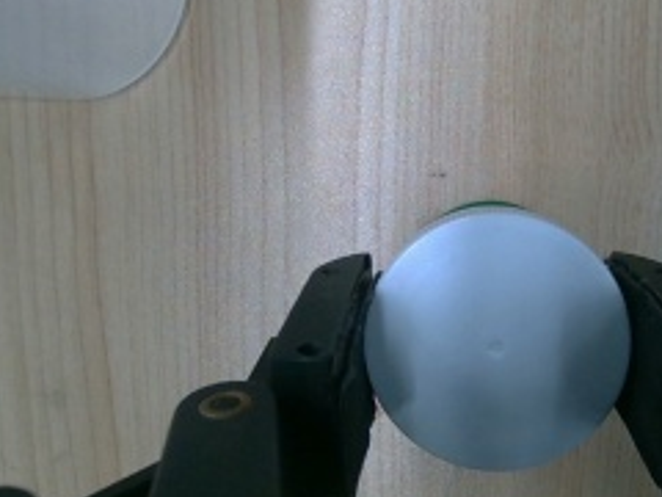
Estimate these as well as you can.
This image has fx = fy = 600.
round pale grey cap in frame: yes
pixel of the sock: not visible
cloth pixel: not visible
